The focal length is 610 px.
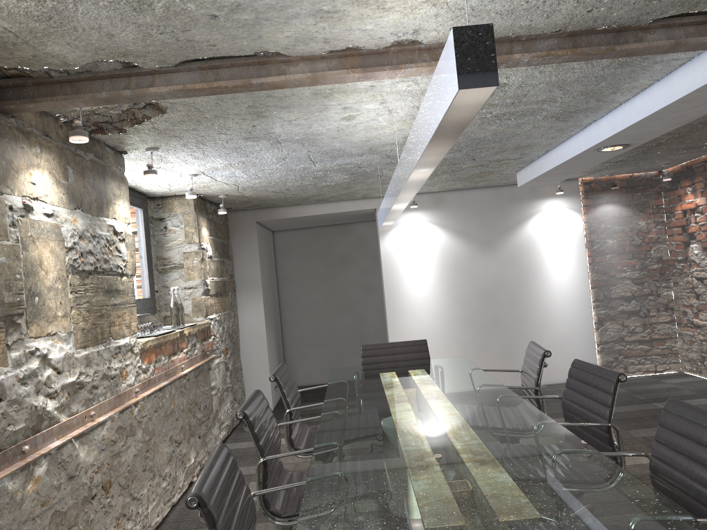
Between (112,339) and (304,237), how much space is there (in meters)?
4.86

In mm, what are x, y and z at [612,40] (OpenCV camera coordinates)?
(969, -842, 2294)

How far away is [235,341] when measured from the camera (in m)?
6.24

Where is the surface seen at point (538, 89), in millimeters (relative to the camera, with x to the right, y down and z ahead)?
(906, -859, 2994)

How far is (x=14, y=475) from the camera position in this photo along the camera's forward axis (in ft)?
7.02

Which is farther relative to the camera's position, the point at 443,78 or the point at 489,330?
the point at 489,330

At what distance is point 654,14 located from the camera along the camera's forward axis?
86.0 inches

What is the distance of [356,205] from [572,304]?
252 centimetres

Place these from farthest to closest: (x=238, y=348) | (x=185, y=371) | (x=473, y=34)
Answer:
1. (x=238, y=348)
2. (x=185, y=371)
3. (x=473, y=34)

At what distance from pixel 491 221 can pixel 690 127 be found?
2.45 m

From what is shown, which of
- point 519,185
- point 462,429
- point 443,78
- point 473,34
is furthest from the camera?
point 519,185

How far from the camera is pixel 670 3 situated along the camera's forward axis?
210cm

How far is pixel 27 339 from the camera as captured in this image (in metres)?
2.31

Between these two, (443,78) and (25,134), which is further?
(25,134)

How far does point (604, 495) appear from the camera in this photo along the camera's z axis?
60.9 inches

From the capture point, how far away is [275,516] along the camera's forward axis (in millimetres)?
2384

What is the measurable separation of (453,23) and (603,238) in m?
4.51

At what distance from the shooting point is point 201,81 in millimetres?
2287

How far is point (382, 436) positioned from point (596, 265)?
468cm

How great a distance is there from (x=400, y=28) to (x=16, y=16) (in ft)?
3.88

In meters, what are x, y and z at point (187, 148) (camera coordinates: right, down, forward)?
(-0.96, -0.67, 3.54)

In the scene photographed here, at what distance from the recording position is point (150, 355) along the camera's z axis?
3.61 meters

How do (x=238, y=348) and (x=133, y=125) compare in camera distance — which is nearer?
(x=133, y=125)
